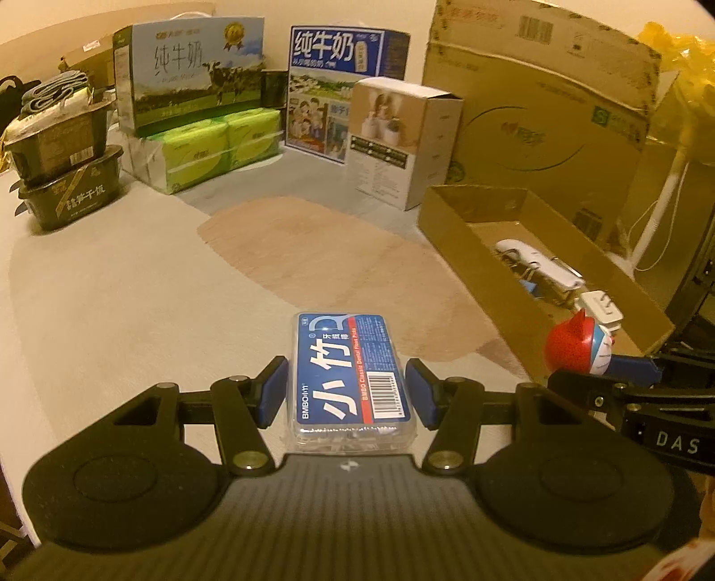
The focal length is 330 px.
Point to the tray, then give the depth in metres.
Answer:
(452, 224), 0.381 metres

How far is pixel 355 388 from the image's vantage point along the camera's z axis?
133mm

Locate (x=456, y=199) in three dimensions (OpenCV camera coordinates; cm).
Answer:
(15.4, -12.0, 45.3)

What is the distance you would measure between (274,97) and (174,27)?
12.13 inches

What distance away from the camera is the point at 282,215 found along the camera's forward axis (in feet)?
1.491

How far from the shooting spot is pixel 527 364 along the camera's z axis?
0.283 m

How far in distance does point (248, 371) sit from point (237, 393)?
0.180m

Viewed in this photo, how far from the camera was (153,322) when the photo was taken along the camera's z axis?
0.282 m

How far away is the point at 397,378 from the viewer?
0.139 metres

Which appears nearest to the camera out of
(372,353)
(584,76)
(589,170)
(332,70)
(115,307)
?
(372,353)

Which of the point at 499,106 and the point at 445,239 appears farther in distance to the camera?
the point at 499,106

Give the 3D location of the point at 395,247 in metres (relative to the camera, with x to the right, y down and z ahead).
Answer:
(0.060, -0.045, 0.421)

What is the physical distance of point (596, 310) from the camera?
0.320m

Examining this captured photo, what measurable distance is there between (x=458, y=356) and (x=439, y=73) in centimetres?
46.4

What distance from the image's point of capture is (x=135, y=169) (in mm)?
504

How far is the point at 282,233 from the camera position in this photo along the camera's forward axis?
42.0 cm

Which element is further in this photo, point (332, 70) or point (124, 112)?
point (332, 70)

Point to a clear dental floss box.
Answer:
(351,380)

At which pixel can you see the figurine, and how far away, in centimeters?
(577, 347), 14.9 centimeters

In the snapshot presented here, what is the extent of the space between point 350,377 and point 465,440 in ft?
0.251

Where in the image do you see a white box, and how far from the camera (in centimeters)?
[402, 139], 44.1 centimeters
